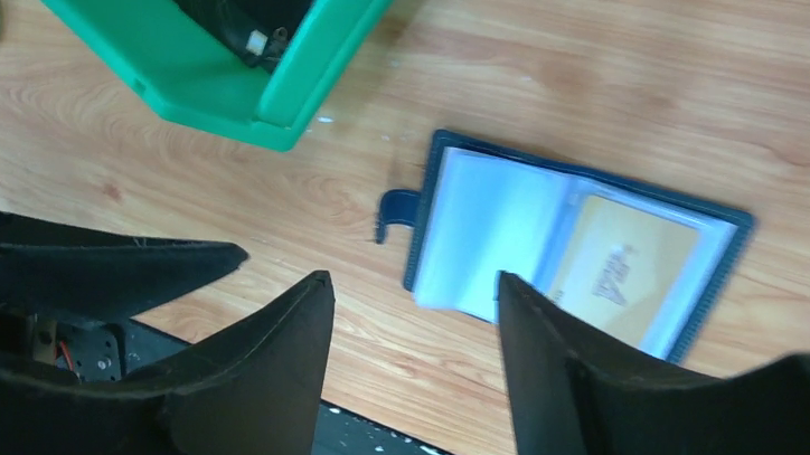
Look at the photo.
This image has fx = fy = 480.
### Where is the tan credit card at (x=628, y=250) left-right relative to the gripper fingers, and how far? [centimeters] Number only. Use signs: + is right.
11.1

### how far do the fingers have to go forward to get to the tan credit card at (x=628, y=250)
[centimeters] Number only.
6.0

